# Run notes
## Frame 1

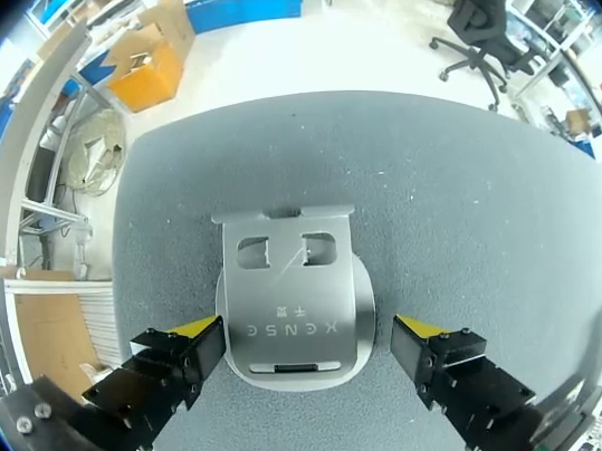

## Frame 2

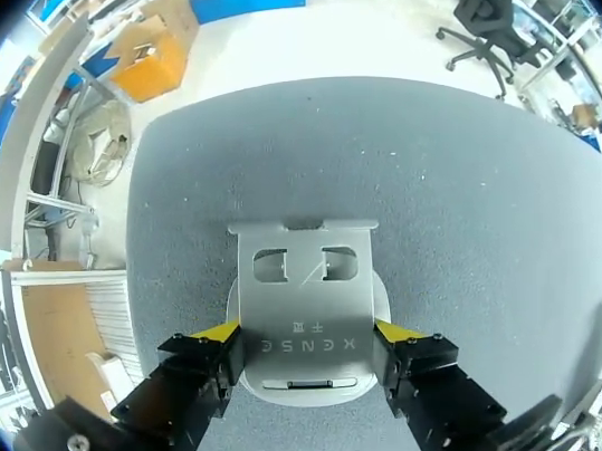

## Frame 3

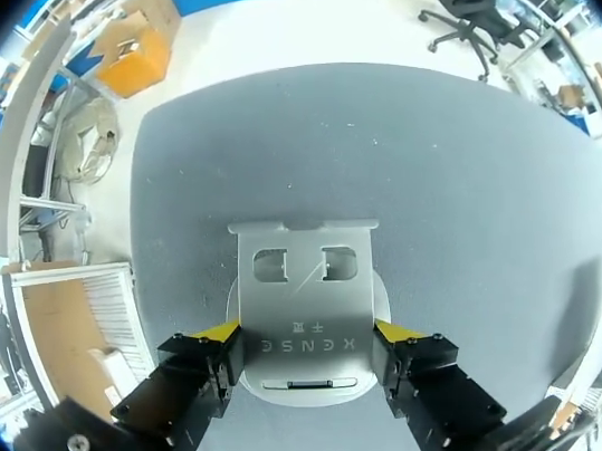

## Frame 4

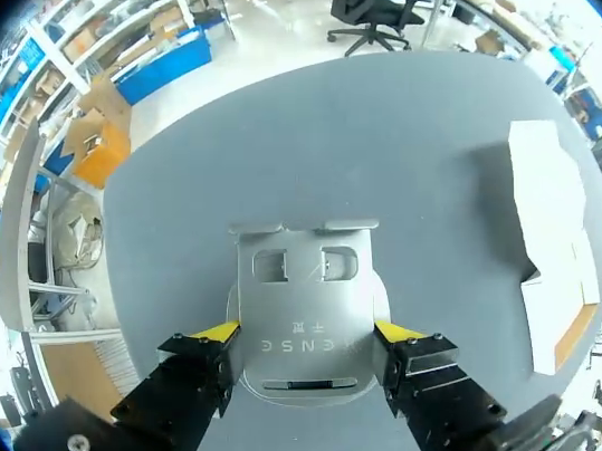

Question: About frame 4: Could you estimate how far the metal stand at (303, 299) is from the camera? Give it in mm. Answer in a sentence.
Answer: The camera sees the metal stand at (303, 299) at a depth of 102mm.

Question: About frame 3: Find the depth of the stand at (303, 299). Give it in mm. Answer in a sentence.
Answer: The estimated depth of the stand at (303, 299) from the camera is 103mm.

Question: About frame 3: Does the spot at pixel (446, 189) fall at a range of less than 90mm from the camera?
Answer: No

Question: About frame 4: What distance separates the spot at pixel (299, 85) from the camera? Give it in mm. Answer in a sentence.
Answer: The spot at pixel (299, 85) appears at a camera distance of 297mm.

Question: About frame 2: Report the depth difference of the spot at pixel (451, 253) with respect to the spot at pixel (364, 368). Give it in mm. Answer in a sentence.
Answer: With the spot at pixel (364, 368) set to zero depth, the spot at pixel (451, 253) sits at 34mm.

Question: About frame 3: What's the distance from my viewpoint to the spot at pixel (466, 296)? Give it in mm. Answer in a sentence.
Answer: The spot at pixel (466, 296) appears at a camera distance of 151mm.

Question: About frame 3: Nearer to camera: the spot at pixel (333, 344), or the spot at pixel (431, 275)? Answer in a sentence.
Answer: Comparing the spot at pixel (333, 344) and the spot at pixel (431, 275), the smaller distance from the camera belongs to the spot at pixel (333, 344).

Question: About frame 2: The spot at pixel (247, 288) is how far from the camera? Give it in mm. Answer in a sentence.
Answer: The camera sees the spot at pixel (247, 288) at a depth of 105mm.

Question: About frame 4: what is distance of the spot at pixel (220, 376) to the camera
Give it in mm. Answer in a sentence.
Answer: The z-distance from the camera to the spot at pixel (220, 376) is 73mm.

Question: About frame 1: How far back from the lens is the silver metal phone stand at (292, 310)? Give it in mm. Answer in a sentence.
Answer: The distance from the camera to the silver metal phone stand at (292, 310) is 100mm.

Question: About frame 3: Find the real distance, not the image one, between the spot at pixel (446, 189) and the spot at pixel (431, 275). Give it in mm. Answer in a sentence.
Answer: The direct distance between the spot at pixel (446, 189) and the spot at pixel (431, 275) works out to 68mm.

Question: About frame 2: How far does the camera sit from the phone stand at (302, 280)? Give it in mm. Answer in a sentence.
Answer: The depth of the phone stand at (302, 280) is 103mm.

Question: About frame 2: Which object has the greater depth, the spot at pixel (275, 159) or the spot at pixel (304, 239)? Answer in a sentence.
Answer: Of the two, the spot at pixel (275, 159) and the spot at pixel (304, 239), the farther is the spot at pixel (275, 159).

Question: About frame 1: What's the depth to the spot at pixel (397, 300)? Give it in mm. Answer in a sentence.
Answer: The estimated depth of the spot at pixel (397, 300) from the camera is 118mm.

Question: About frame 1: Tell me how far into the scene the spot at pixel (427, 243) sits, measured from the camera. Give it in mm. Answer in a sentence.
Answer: The spot at pixel (427, 243) is at a depth of 124mm.

